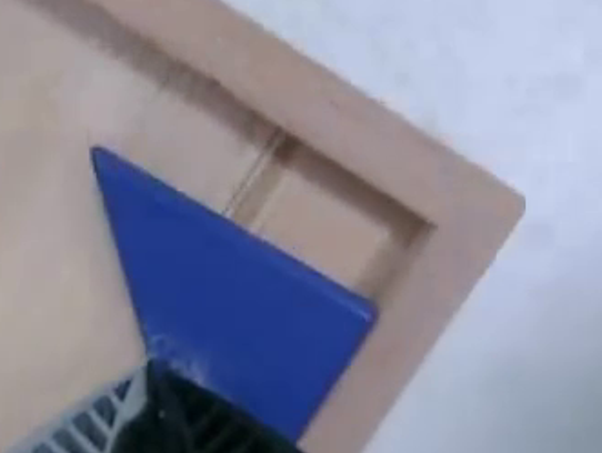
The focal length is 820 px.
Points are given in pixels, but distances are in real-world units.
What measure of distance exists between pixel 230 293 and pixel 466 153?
0.041 meters

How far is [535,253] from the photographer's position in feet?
0.426

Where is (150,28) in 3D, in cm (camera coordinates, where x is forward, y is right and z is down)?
(11.7, -2.2, -2.8)

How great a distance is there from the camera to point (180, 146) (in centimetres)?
12.1

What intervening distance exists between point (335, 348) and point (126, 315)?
0.107ft

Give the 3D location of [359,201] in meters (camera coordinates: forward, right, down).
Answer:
(0.125, 0.009, -0.004)

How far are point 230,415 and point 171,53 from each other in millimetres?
52

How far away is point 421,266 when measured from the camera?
127 mm

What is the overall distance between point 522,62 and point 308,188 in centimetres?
3.6

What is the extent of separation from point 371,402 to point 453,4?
0.061 meters

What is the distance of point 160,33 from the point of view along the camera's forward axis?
0.384 ft

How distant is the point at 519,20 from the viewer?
12.4 cm

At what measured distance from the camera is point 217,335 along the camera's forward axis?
125mm

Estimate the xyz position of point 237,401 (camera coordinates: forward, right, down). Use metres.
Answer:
(0.127, -0.010, 0.027)

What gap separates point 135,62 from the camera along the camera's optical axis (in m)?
0.118

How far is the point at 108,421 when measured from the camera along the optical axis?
0.367 ft

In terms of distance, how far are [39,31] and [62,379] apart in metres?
0.053

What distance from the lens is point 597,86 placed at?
12.6 cm
